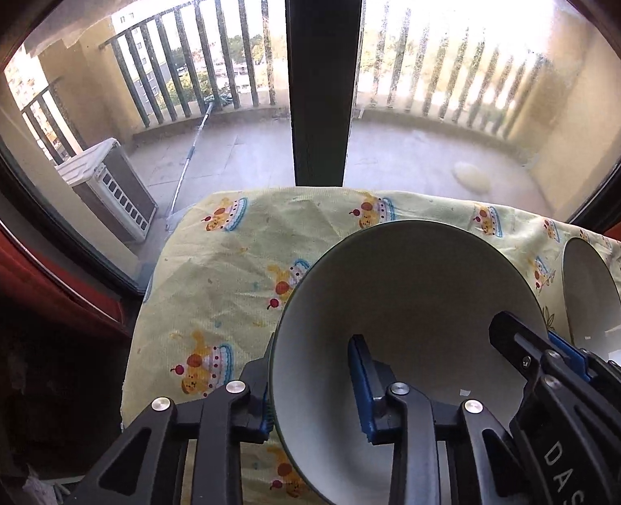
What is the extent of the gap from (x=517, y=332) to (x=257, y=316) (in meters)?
0.144

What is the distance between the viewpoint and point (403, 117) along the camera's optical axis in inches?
63.92

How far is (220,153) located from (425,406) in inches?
63.82

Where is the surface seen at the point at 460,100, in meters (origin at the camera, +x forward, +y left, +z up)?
(1.407, -1.128, 1.204)

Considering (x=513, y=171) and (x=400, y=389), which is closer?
(x=400, y=389)

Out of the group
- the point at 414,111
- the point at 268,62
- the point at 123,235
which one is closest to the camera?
the point at 123,235

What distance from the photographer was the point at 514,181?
4.516 feet

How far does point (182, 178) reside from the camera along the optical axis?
1.311m

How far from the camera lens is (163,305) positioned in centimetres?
13.8

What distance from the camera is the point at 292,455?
0.058m

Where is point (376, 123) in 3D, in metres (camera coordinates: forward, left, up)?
(1.582, -0.460, 0.931)

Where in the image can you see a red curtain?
(36, 276)

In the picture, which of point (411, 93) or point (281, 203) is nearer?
point (281, 203)

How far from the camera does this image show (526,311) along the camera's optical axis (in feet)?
0.275

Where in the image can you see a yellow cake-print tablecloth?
(231, 276)

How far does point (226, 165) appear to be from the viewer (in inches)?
53.20

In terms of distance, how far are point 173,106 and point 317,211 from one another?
81.12 inches

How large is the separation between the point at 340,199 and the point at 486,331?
0.141 m

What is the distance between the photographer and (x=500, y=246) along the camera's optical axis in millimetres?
175

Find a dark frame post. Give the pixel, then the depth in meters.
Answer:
(318, 93), 0.242 meters
